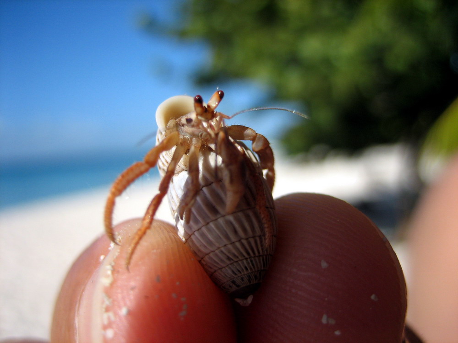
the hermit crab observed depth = 1.8 in
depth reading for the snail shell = 1.8 in
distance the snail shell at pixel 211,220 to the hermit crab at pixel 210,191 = 0.1 in
